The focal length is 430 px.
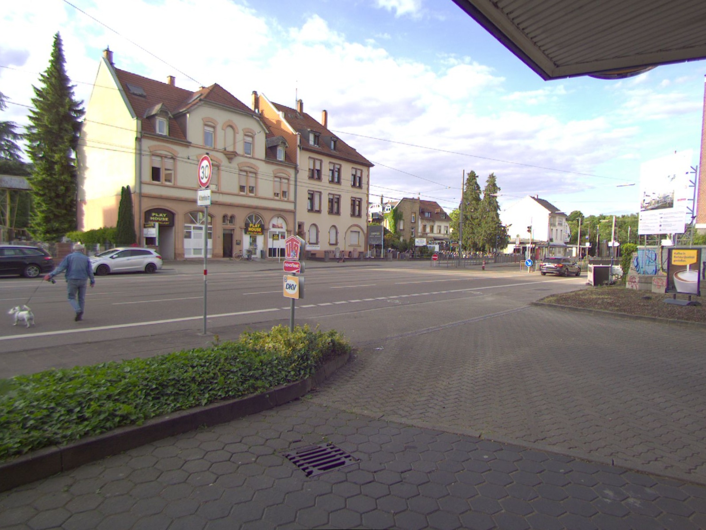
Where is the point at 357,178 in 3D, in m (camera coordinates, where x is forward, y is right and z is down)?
(52.78, 0.51, -10.07)

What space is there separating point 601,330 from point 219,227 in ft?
112

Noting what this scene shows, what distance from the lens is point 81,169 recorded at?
38.9 m

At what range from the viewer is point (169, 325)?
939 cm

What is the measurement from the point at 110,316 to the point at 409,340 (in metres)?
7.00

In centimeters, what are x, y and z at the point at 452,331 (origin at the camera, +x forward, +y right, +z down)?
(911, 207, 133)

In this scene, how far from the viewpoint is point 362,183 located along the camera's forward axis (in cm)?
5303

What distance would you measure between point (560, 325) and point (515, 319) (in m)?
1.31

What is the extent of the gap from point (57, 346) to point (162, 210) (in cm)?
2993

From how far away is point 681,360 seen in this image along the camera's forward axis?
636 cm

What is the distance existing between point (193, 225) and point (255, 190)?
701cm

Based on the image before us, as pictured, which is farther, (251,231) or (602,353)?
(251,231)

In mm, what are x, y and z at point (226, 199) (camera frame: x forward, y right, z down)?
(38365, -11196, -5565)

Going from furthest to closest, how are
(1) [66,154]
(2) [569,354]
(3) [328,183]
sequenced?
(3) [328,183] → (1) [66,154] → (2) [569,354]

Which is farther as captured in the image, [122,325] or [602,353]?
[122,325]

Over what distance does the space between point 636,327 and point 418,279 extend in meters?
13.6

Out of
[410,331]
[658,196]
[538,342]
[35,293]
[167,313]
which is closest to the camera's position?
[538,342]

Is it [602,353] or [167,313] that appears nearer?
[602,353]

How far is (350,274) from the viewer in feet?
83.4

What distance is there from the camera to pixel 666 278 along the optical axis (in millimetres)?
12609

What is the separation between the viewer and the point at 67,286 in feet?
31.2

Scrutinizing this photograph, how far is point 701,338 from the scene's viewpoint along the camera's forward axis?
311 inches

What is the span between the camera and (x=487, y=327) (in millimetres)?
9590
